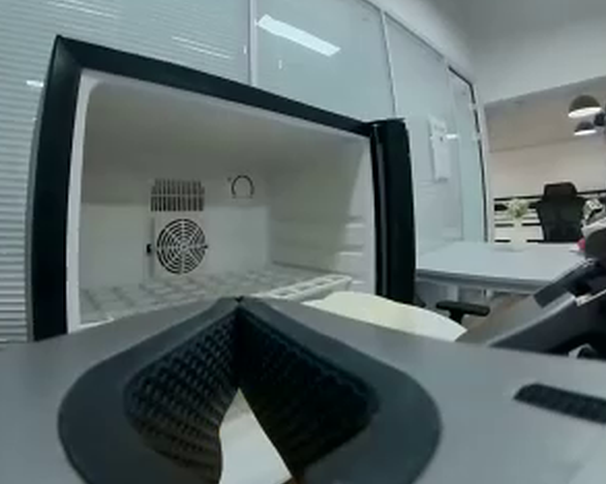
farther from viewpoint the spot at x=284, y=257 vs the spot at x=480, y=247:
the spot at x=480, y=247
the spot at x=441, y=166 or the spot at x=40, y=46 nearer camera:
the spot at x=40, y=46
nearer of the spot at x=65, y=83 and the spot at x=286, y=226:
the spot at x=65, y=83
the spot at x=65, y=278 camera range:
6.3 inches
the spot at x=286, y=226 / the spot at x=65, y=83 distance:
16.1 inches
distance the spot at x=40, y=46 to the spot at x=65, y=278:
32.6 inches
